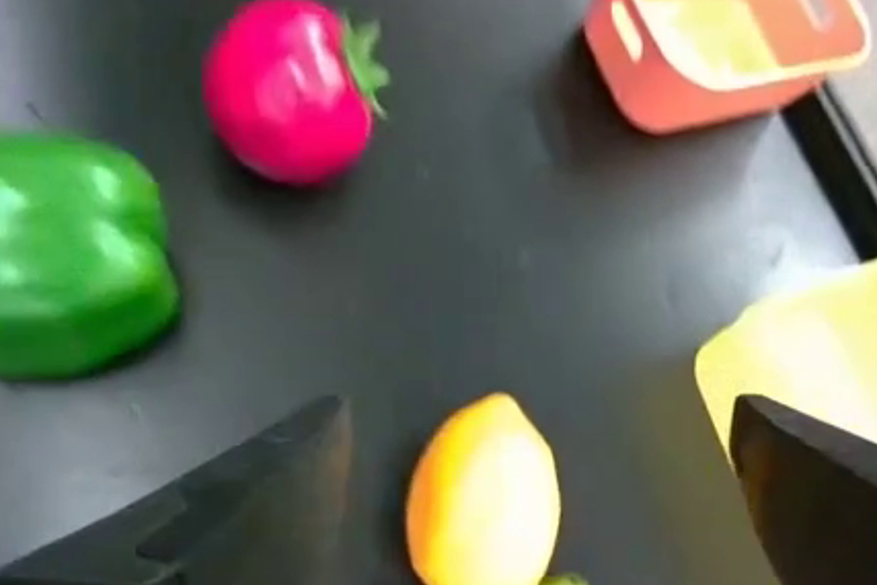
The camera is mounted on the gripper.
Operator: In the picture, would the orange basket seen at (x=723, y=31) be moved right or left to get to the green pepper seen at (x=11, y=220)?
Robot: Left.
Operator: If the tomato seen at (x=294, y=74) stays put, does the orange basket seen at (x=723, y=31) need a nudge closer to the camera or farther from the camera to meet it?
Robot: Closer.
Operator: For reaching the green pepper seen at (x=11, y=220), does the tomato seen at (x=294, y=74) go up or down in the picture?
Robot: Down.
